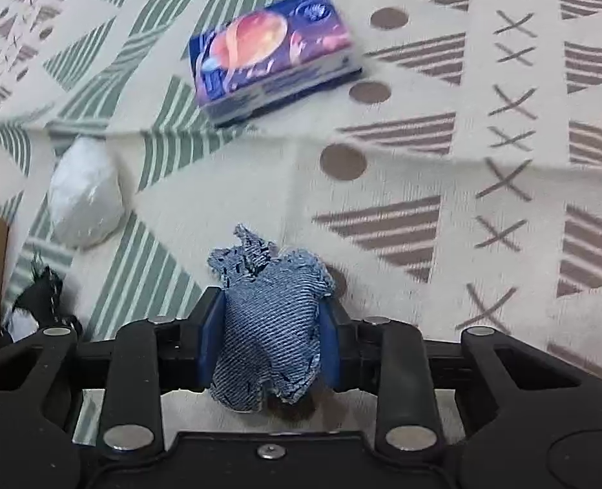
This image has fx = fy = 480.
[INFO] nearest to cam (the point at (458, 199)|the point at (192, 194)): The point at (458, 199).
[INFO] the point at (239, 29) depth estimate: 20.3 cm.
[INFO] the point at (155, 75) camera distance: 23.6 cm.
